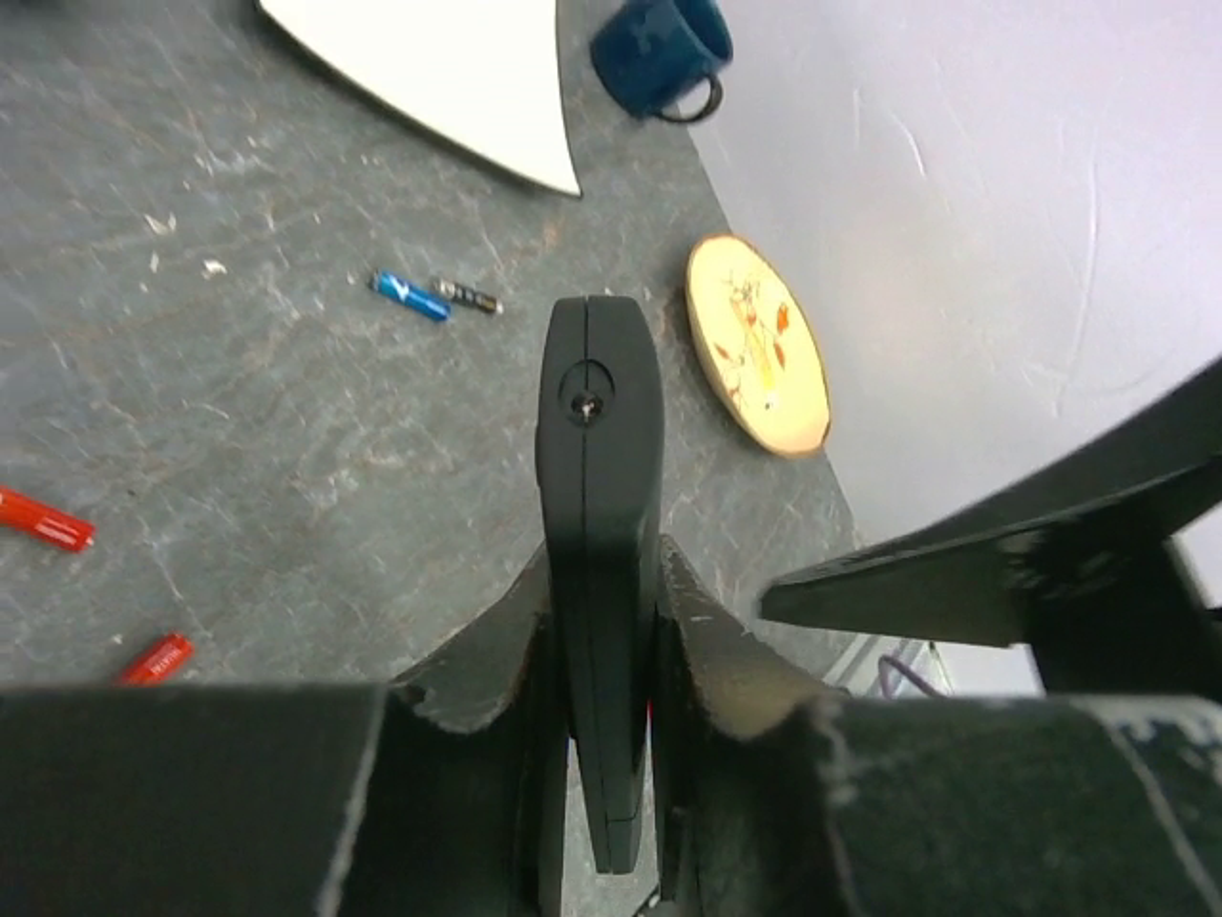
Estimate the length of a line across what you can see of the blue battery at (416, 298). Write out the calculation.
Physical span ≈ 4.3 cm
Edges: (373, 277), (450, 315)
Span in the image = √((450 - 373)² + (315 - 277)²) = 86 px
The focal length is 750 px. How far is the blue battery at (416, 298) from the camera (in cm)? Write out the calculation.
Depth = focal length × physical span / span in the image = 750 × 4.3 / 86 = 37.5 cm
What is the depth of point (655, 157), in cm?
64.2
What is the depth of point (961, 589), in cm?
17.4
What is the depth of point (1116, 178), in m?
0.571
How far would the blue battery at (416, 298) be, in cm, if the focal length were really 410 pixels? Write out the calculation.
Depth = focal length × physical span / span in the image = 410 × 4.3 / 86 = 20.5 cm
